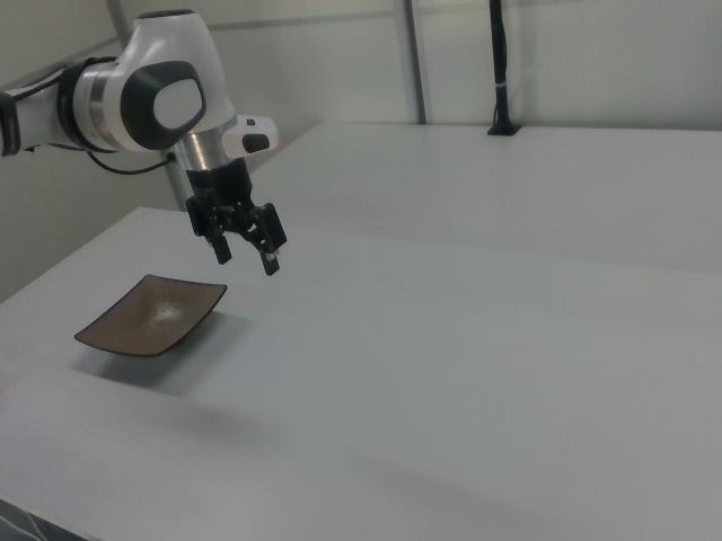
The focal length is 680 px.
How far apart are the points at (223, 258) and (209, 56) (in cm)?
30.0
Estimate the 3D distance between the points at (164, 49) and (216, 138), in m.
0.12
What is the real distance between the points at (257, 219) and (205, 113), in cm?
14.7
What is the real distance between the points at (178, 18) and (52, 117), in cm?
17.6
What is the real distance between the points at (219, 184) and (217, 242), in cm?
13.2
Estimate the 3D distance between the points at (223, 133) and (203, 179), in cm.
6.7
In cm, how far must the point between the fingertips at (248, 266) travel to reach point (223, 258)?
4.4
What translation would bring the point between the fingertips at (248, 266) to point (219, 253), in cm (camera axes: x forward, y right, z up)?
0.8, -4.3, 1.9
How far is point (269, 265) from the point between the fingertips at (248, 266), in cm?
5.2
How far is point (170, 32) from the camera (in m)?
0.75
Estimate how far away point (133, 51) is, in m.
0.74
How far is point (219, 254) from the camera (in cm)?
97.3
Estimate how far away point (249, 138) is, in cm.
83.9
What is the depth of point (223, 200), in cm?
86.7
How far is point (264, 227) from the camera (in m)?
0.88
